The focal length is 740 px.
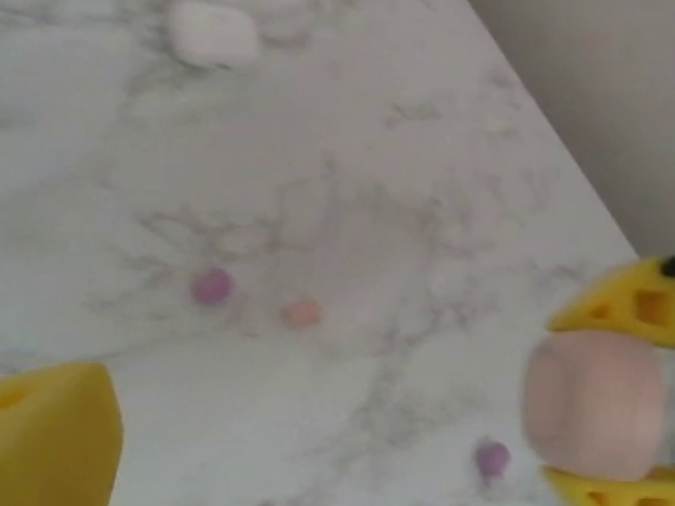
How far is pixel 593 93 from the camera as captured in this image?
2.327ft

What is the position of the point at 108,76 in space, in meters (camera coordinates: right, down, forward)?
(-0.130, -0.101, 0.421)

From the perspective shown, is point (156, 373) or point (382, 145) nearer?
point (156, 373)

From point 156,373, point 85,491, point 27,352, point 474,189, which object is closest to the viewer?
point 85,491

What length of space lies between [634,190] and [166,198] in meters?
0.503

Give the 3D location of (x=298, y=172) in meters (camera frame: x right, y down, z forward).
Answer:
(-0.025, -0.052, 0.474)

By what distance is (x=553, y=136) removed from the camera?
0.669 m

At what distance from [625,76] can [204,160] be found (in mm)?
447

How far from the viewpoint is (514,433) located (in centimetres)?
49.3

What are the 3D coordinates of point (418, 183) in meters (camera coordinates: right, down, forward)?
(0.060, -0.051, 0.535)

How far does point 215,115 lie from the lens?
0.454m

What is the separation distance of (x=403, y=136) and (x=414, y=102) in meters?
0.041

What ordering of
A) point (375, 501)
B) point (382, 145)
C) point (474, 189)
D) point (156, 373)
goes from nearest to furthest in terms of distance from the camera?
point (156, 373) < point (375, 501) < point (382, 145) < point (474, 189)

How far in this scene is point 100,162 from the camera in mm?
398

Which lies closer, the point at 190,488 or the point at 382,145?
the point at 190,488

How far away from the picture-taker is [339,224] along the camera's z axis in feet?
1.563

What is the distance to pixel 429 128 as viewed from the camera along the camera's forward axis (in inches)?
22.36

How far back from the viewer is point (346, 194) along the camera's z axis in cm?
49.1

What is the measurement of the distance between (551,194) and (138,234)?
375 mm

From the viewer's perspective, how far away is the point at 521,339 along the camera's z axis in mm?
533

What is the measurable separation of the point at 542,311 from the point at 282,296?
0.228 m

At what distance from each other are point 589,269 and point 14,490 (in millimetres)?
593

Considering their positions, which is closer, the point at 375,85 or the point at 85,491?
the point at 85,491
